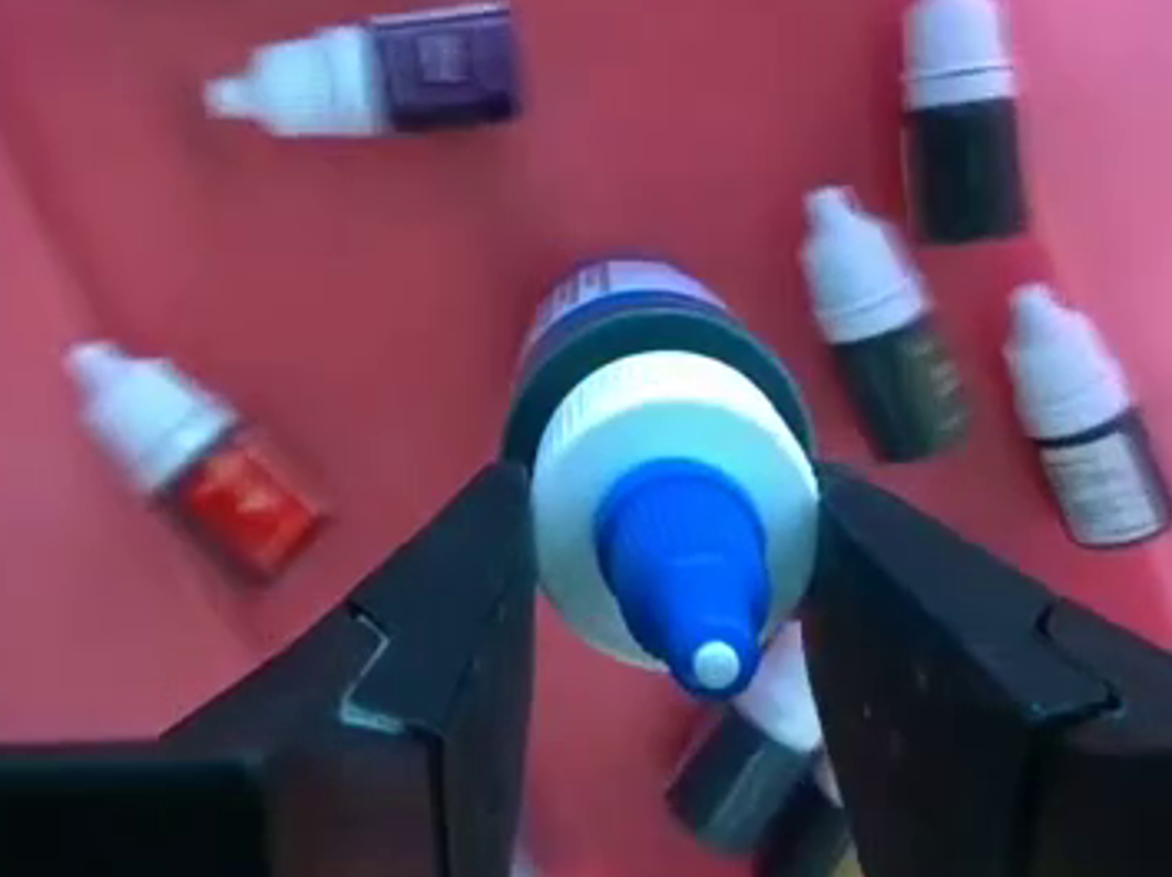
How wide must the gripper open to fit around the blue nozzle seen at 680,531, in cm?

1.3 cm

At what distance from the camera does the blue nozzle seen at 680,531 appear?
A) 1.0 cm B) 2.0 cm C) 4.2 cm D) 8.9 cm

D

